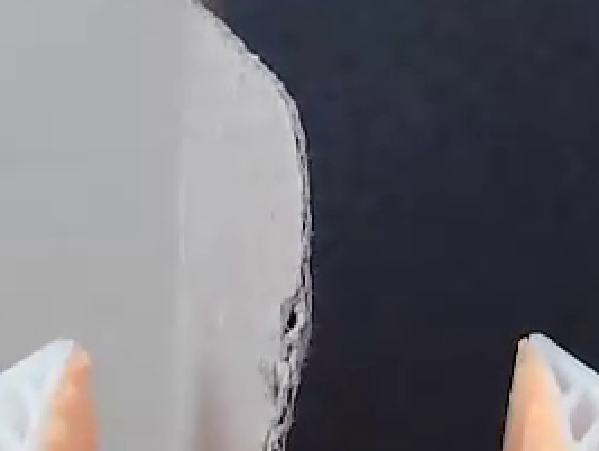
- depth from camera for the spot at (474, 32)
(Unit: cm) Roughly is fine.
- 29 centimeters.
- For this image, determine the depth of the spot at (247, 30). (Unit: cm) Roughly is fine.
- 31 centimeters.
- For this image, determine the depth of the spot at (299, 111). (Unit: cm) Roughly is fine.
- 30 centimeters.
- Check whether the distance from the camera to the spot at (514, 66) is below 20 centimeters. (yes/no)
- No.
